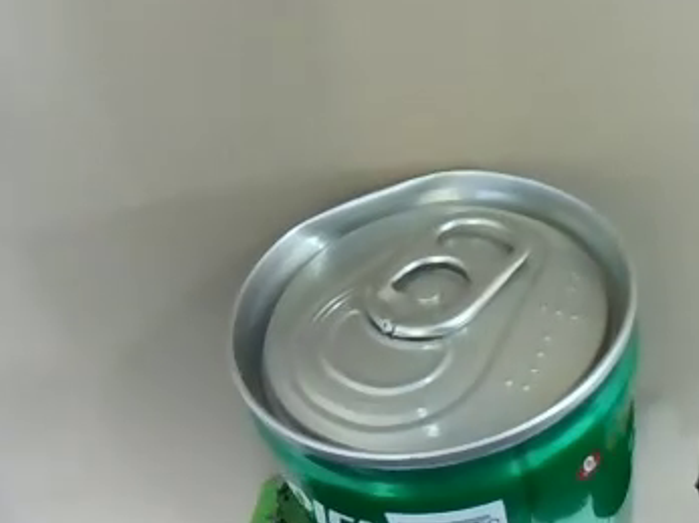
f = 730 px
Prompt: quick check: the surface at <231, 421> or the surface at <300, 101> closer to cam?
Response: the surface at <300, 101>

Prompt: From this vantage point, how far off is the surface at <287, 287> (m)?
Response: about 0.109 meters

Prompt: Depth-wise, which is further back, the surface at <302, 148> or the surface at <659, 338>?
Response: the surface at <659, 338>

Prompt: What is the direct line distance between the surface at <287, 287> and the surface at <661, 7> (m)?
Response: about 0.068 meters

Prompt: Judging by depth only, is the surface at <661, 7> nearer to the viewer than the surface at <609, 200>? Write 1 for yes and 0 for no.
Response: 1

